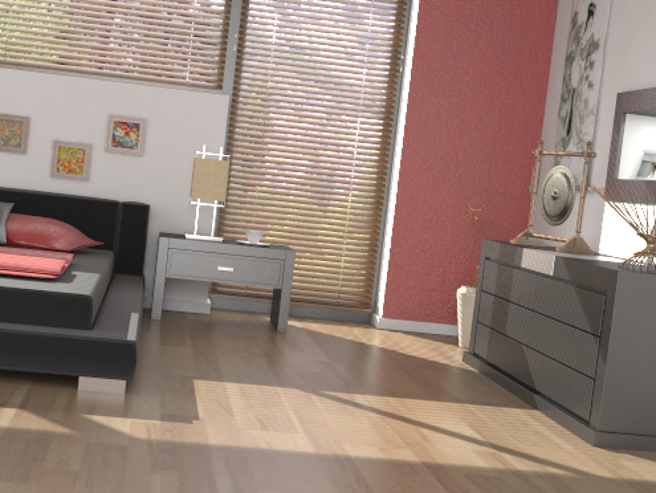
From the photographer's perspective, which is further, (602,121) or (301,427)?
(602,121)

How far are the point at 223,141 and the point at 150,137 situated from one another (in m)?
0.39

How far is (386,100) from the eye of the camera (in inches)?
267

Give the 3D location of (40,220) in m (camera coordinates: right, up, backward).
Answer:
(-1.40, 0.13, -5.70)

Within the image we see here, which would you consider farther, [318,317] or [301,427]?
[318,317]

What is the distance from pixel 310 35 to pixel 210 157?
3.13 ft

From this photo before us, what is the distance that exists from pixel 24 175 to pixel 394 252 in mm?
2086

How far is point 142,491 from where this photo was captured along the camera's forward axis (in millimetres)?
2843

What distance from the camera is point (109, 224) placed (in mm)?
6150

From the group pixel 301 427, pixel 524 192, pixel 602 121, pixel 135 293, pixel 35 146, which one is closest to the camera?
pixel 301 427

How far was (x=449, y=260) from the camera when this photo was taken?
22.1 feet

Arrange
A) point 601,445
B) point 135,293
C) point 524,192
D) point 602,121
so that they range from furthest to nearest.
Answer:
point 524,192, point 602,121, point 135,293, point 601,445

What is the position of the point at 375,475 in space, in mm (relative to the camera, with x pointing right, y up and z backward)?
(133, -638, -3278)

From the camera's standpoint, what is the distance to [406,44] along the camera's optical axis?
268 inches

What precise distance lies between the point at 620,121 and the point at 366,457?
8.96ft

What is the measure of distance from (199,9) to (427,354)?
2344 millimetres

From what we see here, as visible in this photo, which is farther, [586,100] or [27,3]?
[27,3]

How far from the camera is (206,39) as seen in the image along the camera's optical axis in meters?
6.63

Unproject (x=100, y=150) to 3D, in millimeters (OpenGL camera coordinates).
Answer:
(-1228, 517, -6302)

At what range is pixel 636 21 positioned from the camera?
18.2 ft

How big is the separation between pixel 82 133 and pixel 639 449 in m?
3.51

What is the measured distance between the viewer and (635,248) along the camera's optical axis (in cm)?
529

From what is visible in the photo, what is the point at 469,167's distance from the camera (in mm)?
6703
